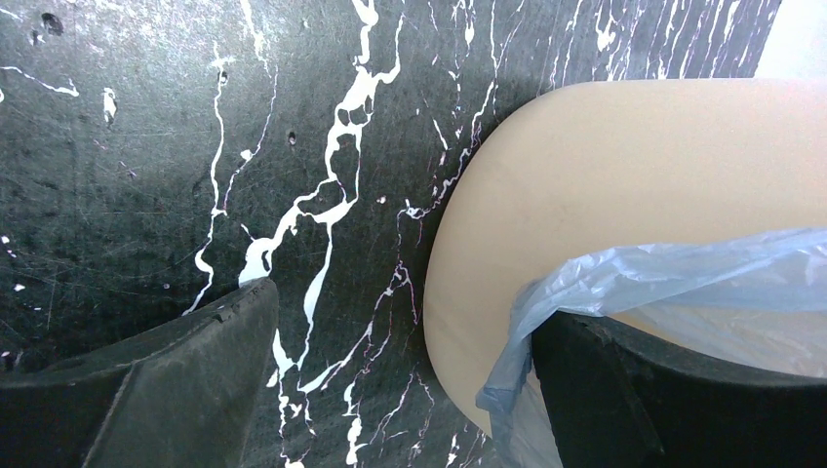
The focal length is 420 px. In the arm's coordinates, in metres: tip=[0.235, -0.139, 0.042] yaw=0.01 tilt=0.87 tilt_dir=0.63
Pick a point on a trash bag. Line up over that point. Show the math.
Trash bag: pixel (730, 294)
Where the gripper would land: (344, 259)
Offset right in the picture ≈ 0.030 m
Offset up in the picture ≈ 0.022 m, after correcting for the viewing angle (in raw pixels, the point is below the landing spot)
Picture right, in the arm's axes = (cos(yaw), sin(yaw)) = (cos(0.01), sin(0.01)) = (1.000, 0.010)
Picture up, in the arm's axes = (-sin(yaw), cos(yaw)) = (-0.010, 1.000)
Move = offset right * picture right + offset up * picture up = 0.030 * (1.000, 0.010) + 0.022 * (-0.010, 1.000) = (0.030, 0.022) m
New position = tip + move = (0.235, -0.139) + (0.030, 0.022) = (0.265, -0.117) m
Length of the move = sqrt(0.030^2 + 0.022^2) = 0.037 m
Lined up before the move (within 0.02 m)? 0.037 >= 0.02, so no
